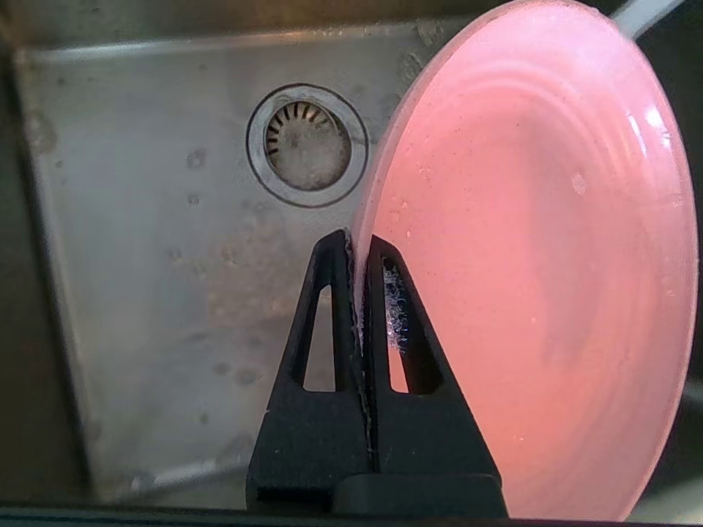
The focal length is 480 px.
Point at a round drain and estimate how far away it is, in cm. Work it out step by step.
Location: (307, 134)
Opposite edges: (306, 85), (306, 206)
Apparent span = 206 - 85 = 121 px
Real span ~ 10.9 cm
Depth = focal length * real span / apparent span = 480 * 10.9 / 121 = 43.2 cm
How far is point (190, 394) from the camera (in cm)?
39.5
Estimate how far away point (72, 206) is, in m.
0.376
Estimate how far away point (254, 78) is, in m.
0.415
